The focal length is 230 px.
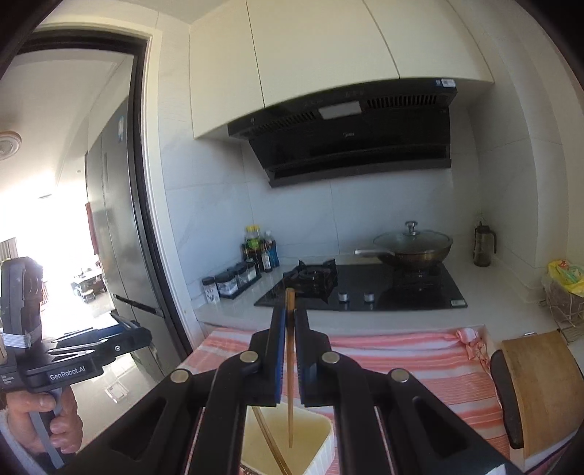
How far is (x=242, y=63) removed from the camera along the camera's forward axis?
665 mm

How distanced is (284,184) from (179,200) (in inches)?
20.19

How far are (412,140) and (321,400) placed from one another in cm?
95.9

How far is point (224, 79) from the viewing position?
717mm

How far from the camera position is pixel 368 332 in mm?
554

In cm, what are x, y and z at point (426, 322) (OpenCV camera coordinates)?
(38.1, 19.2, 51.4)

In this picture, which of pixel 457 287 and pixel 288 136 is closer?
pixel 457 287

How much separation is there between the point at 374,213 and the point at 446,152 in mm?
464

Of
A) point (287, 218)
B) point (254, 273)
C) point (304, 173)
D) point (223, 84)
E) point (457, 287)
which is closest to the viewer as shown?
point (457, 287)

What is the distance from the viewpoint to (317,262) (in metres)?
1.12

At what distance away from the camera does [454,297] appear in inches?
22.39

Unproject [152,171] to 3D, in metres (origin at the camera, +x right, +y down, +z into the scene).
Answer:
(-0.498, -0.297, 0.677)

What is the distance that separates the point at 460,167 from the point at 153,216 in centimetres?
132.3

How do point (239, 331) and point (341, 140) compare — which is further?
point (341, 140)

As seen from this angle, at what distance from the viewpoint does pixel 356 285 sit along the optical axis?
82.4 centimetres

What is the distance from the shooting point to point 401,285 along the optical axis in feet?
2.35

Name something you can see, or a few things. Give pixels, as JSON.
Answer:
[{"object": "wooden cutting board", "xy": [540, 380]}, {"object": "wooden chopstick", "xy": [289, 383]}]

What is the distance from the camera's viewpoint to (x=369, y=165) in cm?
87.2
